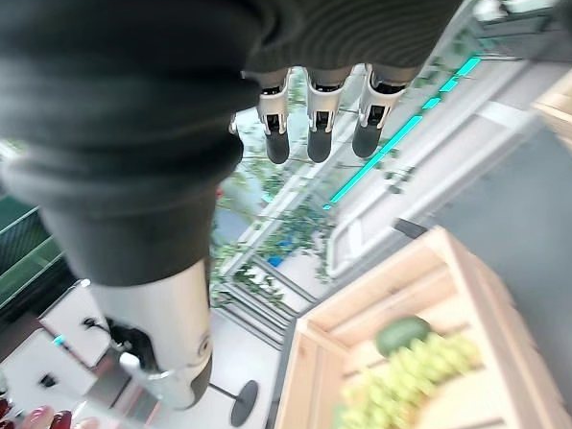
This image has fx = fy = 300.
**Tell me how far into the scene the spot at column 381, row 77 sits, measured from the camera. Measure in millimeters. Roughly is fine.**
128 mm

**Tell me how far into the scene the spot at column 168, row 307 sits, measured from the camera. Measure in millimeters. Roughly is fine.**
72 mm

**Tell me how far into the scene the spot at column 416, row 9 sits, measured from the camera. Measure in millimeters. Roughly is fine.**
73 mm

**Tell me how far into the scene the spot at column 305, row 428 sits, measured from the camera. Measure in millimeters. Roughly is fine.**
507 mm

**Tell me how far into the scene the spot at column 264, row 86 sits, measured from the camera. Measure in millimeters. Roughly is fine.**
150 mm

